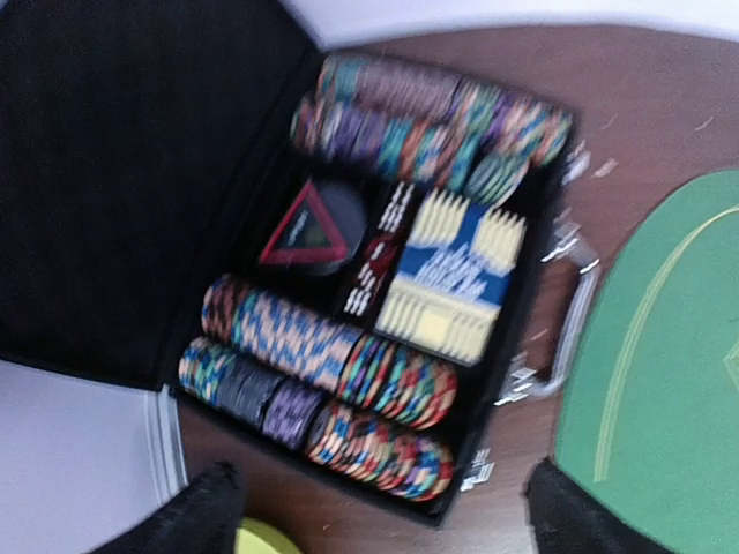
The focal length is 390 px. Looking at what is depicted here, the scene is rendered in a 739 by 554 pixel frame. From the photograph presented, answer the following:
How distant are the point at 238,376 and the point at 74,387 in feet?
0.52

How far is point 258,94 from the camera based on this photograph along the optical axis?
0.24m

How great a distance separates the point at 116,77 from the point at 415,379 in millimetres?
241

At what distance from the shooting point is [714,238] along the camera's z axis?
0.754 ft

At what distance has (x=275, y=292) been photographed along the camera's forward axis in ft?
0.80

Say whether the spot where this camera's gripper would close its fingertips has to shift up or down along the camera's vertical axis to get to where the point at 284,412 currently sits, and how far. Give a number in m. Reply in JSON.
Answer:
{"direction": "down", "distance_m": 0.020}

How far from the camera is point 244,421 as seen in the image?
8.75 inches

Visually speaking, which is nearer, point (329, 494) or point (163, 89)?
point (163, 89)

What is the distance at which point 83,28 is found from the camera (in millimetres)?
132

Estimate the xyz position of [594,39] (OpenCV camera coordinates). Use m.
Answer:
(0.202, -0.233, 0.277)

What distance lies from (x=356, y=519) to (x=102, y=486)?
0.21 metres

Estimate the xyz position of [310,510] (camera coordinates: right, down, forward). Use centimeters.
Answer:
(-5.0, 15.7, 24.0)

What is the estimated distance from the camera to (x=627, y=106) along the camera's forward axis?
0.856 feet

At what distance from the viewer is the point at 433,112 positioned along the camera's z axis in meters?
0.24

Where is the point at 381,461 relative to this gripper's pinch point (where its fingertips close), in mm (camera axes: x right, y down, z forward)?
(0, 46, 111)

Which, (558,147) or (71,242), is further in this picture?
(558,147)

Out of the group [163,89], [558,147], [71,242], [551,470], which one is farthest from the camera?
[558,147]

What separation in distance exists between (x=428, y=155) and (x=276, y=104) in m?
0.12

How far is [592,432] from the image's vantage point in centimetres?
22.3

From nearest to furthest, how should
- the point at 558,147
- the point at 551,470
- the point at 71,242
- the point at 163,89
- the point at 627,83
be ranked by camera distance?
the point at 551,470 → the point at 71,242 → the point at 163,89 → the point at 558,147 → the point at 627,83

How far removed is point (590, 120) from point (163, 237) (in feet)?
1.07

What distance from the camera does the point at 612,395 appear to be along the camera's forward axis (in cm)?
22.5

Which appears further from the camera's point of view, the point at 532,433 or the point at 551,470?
the point at 532,433

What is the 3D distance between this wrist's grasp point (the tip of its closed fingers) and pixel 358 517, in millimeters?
177

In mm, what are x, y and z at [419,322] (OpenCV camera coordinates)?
(23, 21, 229)

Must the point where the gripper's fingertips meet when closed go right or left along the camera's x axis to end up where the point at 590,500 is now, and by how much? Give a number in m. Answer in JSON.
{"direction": "right", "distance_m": 0.045}

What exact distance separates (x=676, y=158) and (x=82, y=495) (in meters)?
0.55
